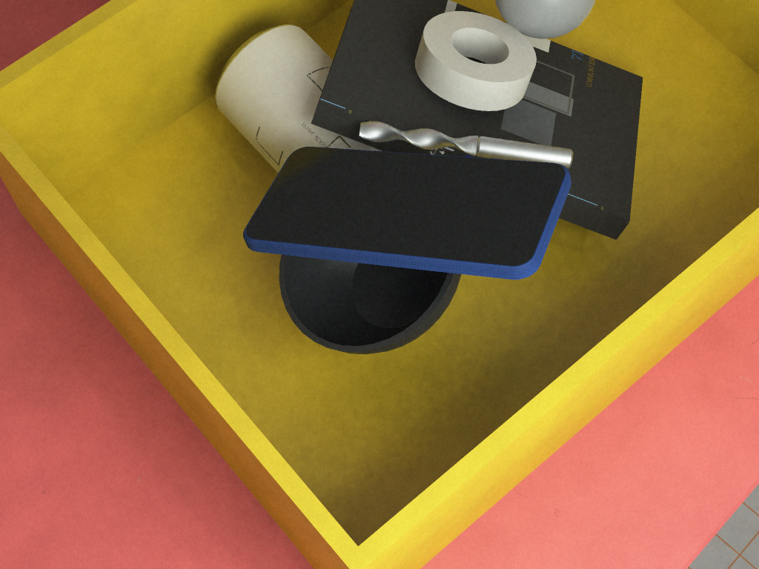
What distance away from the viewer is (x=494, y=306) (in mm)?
677

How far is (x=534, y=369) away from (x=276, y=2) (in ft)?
0.842

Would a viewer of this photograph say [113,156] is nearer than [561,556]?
No

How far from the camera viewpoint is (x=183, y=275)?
0.683 m

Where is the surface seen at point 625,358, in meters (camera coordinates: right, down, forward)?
(0.115, 0.034, 0.572)

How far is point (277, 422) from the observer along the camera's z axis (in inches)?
25.54

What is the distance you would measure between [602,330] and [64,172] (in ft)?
1.023

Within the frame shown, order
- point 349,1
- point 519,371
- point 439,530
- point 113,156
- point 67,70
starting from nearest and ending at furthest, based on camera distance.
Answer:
point 439,530, point 67,70, point 519,371, point 113,156, point 349,1

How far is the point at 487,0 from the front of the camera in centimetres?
76.2

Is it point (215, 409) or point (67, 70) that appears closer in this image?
point (215, 409)

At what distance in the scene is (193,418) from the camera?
638 millimetres

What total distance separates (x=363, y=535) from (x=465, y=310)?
13.6 cm

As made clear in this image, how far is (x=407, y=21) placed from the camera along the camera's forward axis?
2.241 feet

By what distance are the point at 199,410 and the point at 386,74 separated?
0.205m

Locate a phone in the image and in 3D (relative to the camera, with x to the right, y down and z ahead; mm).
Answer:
(412, 211), at (15, -34, 569)

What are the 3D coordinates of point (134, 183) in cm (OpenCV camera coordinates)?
(-14.1, -5.8, 70.7)

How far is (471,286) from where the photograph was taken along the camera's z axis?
2.237 ft

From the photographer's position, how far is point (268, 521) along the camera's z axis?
630mm
